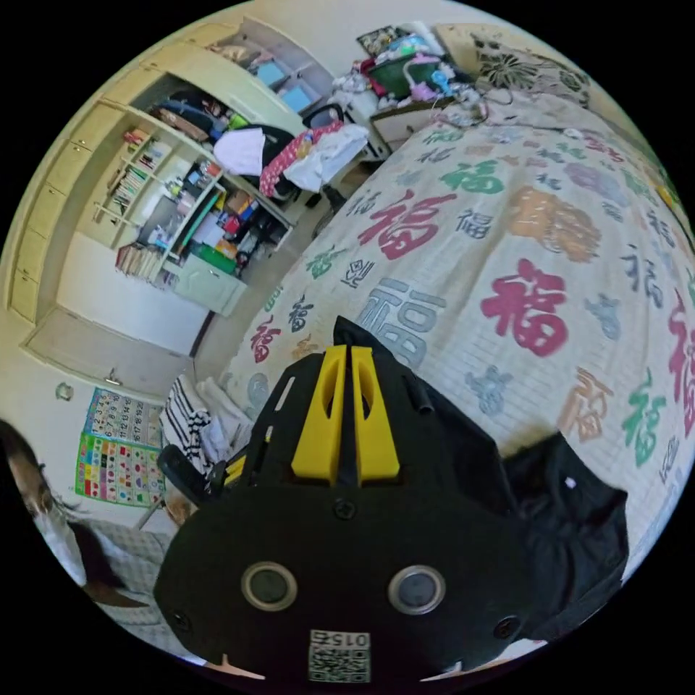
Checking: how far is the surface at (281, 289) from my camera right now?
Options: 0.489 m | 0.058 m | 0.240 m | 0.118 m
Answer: 0.489 m
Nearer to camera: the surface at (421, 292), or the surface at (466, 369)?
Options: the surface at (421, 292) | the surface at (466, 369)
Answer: the surface at (466, 369)
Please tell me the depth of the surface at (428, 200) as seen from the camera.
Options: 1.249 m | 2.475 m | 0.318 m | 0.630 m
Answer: 0.318 m
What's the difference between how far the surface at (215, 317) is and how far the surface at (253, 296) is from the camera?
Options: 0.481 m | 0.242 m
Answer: 0.481 m
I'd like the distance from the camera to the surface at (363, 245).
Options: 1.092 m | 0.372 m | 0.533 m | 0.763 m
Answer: 0.372 m
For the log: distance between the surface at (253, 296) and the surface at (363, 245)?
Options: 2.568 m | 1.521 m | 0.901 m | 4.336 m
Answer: 1.521 m
